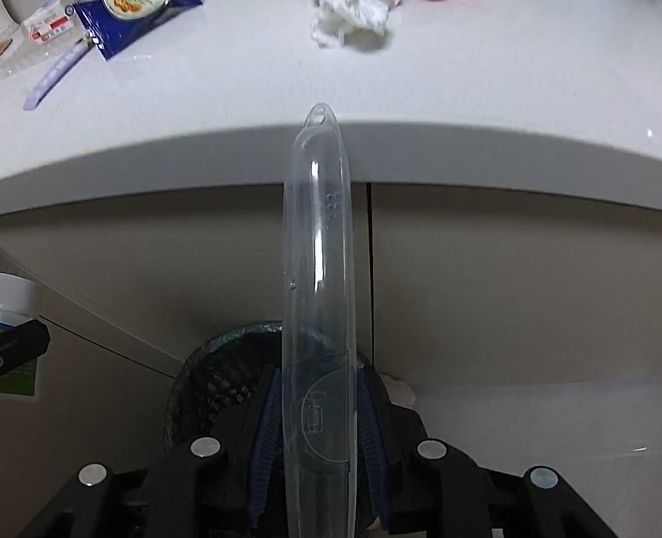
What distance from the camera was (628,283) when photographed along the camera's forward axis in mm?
255

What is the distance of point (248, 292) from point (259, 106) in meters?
0.237

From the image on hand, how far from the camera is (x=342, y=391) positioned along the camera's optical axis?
0.379 ft

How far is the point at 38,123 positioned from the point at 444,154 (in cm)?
26.0

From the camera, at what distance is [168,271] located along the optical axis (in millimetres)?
330

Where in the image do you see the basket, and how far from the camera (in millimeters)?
[216, 369], 453 millimeters

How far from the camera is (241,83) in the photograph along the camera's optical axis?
0.158 meters

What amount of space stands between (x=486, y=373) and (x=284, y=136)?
610 millimetres

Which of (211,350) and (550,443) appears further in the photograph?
(550,443)

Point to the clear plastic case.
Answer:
(318, 315)

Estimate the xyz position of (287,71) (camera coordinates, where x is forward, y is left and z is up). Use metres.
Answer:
(0.158, 0.020, 0.093)

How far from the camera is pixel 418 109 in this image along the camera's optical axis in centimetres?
13.7

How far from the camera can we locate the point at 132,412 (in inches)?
23.49

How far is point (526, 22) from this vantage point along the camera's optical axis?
0.558 feet

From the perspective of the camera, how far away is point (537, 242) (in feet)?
0.746

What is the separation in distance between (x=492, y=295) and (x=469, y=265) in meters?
0.065

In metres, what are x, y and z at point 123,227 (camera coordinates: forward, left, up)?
(0.260, 0.162, 0.034)

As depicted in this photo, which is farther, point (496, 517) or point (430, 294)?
point (430, 294)

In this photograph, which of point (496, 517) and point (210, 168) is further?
point (210, 168)
